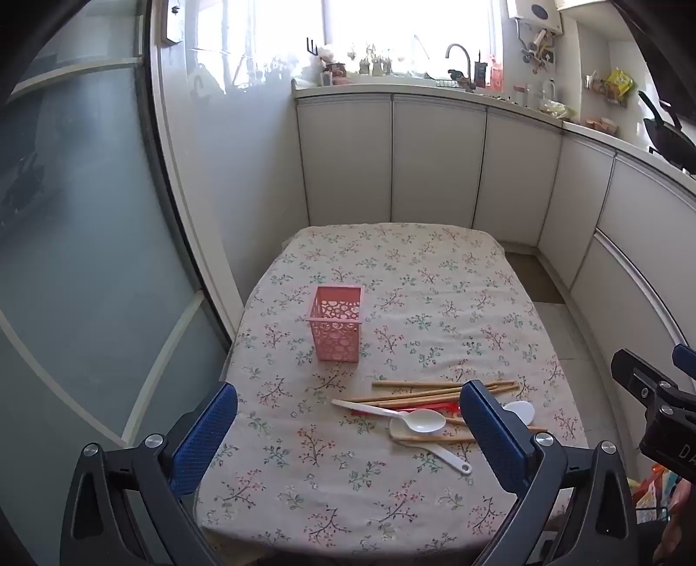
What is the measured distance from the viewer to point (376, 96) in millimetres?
832

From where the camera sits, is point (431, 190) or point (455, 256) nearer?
point (455, 256)

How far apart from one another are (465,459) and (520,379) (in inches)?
6.96

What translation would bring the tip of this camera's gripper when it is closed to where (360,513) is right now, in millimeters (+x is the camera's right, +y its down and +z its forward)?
(14, 216, 123)

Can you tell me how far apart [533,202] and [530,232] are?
0.555 feet

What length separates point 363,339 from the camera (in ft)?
1.512

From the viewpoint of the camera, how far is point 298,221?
1.138 meters

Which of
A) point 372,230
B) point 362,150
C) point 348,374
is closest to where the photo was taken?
point 348,374

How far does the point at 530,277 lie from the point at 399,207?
72.8 cm

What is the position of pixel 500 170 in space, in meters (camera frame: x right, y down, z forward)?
(0.673, -0.603, 0.945)

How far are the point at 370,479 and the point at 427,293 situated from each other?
0.384 m

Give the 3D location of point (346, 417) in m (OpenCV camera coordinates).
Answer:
(-0.004, 0.157, 0.357)

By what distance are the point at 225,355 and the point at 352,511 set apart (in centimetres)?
34.5

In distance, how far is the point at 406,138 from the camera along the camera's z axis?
0.941 m

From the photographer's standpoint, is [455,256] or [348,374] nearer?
[348,374]

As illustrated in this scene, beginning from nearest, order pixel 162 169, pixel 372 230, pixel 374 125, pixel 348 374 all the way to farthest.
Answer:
pixel 162 169, pixel 348 374, pixel 372 230, pixel 374 125

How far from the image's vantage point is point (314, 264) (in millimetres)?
637

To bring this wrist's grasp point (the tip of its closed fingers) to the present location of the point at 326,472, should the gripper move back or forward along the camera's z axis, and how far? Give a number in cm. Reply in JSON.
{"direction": "forward", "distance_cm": 16.6}

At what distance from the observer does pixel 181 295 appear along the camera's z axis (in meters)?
0.339

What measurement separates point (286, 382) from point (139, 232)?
305 millimetres

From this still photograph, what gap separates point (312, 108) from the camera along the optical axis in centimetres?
90.0

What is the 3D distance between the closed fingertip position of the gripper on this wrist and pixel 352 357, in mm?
291

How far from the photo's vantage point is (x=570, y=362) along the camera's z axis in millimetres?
720

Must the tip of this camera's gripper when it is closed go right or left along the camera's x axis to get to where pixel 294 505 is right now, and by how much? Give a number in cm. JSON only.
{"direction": "left", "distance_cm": 6.7}

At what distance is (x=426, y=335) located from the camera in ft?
1.512

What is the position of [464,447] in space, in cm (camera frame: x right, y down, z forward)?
(15.9, 19.5, 30.9)

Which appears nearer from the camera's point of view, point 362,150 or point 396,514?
point 396,514
